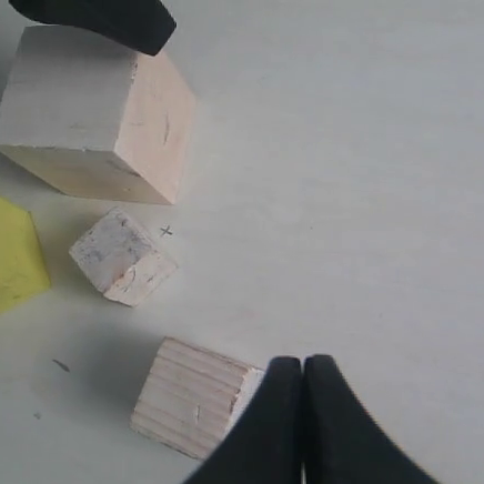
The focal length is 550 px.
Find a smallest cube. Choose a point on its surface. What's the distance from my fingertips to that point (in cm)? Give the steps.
Where the fingertips would meet: at (302, 398), depth ~ 12.0 cm
Smallest cube: at (116, 254), depth ~ 31.8 cm
Forward = object depth - fingertip depth = 31.8 - 12.0 = 19.8 cm
Right of the fingertips ~ -10.6 cm
Down from the fingertips ~ -2.8 cm
Straight-line distance = sqrt(forward**2 + right**2 + down**2) = sqrt(19.8**2 + (-10.6)**2 + (-2.8)**2) = 22.6 cm
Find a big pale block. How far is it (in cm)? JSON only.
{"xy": [93, 117], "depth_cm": 29.7}
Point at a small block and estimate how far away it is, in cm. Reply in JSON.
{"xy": [198, 393], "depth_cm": 27.7}
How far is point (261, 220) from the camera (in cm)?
35.1
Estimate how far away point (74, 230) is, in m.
0.375
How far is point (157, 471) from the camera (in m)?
0.319
